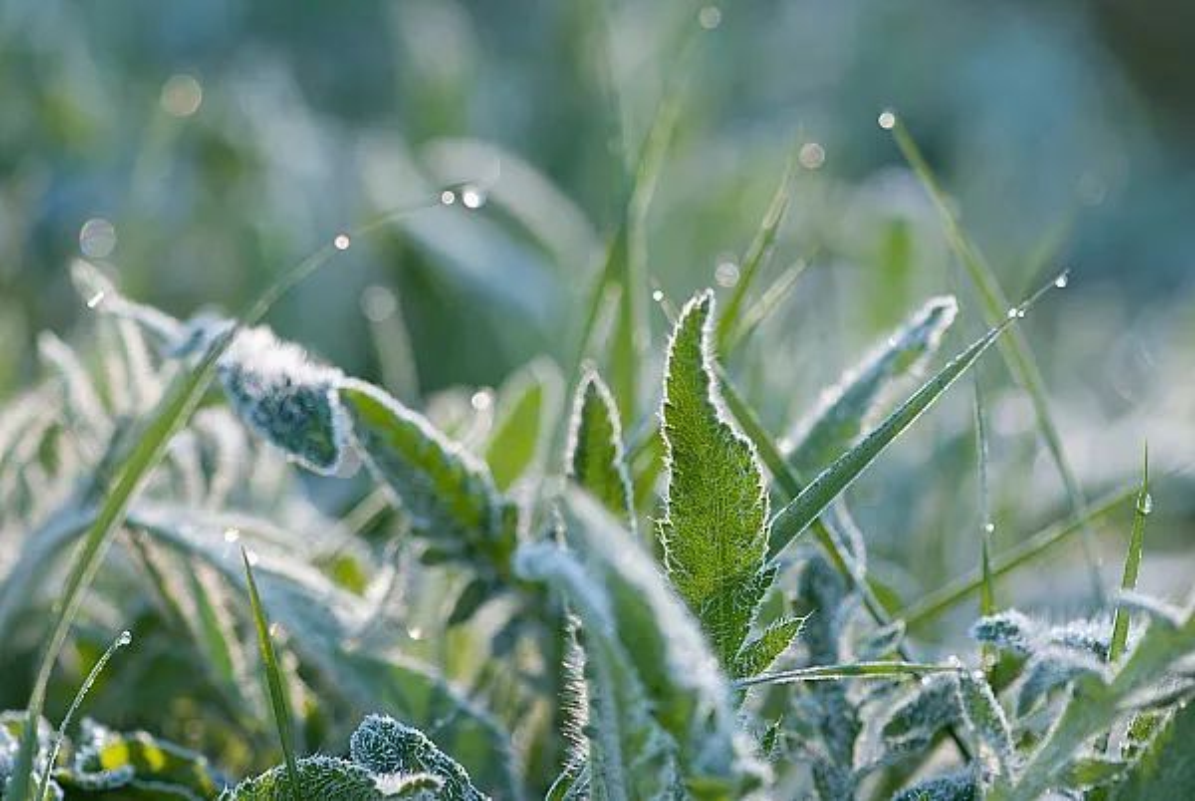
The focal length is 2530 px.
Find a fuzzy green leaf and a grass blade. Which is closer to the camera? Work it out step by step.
Fuzzy green leaf: pixel (712, 495), depth: about 20.9 cm
Grass blade: pixel (1010, 343), depth: about 26.5 cm
Depths: 20.9 < 26.5
Closer: fuzzy green leaf
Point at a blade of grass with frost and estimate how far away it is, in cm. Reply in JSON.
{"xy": [134, 483], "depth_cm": 21.9}
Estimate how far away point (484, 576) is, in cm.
25.0
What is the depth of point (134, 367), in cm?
26.3
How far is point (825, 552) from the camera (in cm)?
24.4
